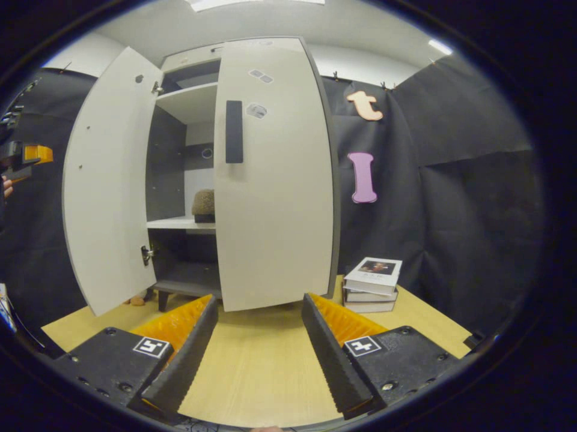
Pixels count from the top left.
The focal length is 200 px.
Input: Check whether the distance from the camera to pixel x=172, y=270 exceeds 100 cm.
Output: No
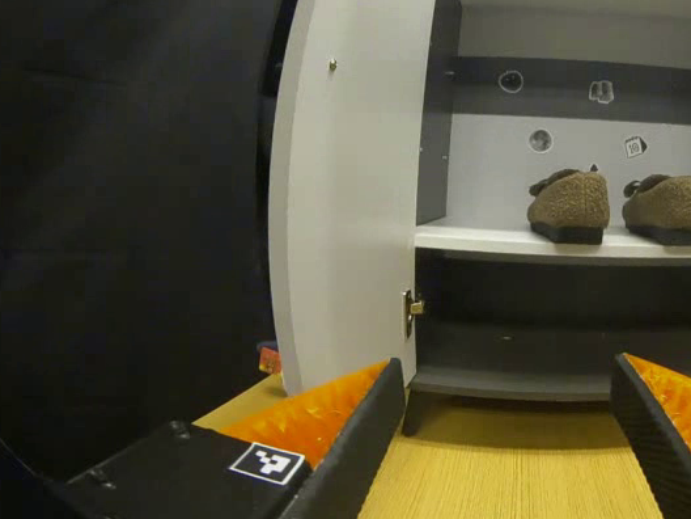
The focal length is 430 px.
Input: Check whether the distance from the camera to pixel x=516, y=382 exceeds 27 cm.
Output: Yes
